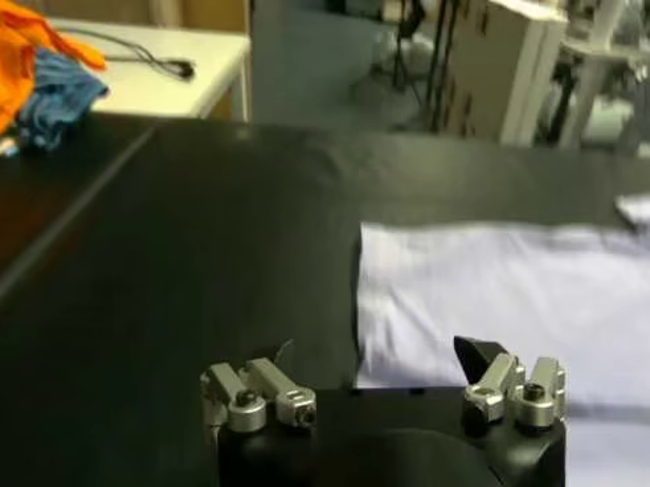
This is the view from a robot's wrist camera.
In the actual world, point (69, 332) is how far from the shirt at (571, 305)?
A. 42cm
B. 88cm
C. 20cm
=> A
Give an estimate of the distance between point (310, 105) and point (1, 432).
A. 303cm
B. 203cm
=> A
Give me the depth of the shirt at (571, 305).
A. 17cm
B. 38cm
C. 8cm
D. 83cm
=> B
For point (69, 332) and point (84, 187), whose distance to the camera is larger?
A. point (69, 332)
B. point (84, 187)
=> B
Find out if point (421, 222) is farther than 99cm from the camera
A. Yes
B. No
=> B
Let me know the depth of point (310, 105).
A. 544cm
B. 311cm
=> B
